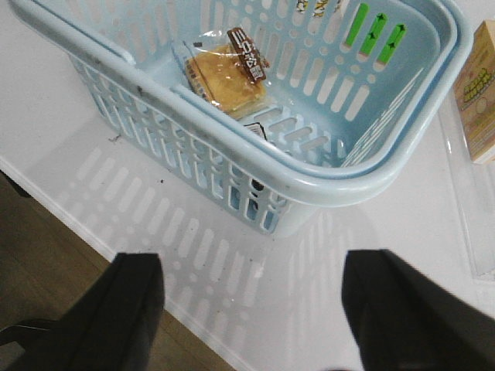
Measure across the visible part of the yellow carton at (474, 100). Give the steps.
Actual size ~ 15.9 cm
Edge pixels: (474, 35), (474, 161)
Apparent size = 161 - 35 = 126 px
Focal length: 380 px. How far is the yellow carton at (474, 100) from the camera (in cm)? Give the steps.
Depth = focal length * actual size / apparent size = 380 * 15.9 / 126 = 48.0 cm
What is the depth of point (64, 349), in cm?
7.2
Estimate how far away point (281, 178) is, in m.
0.212
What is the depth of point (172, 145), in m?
0.341
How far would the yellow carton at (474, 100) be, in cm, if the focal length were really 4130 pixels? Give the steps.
Depth = focal length * actual size / apparent size = 4130 * 15.9 / 126 = 521.2 cm
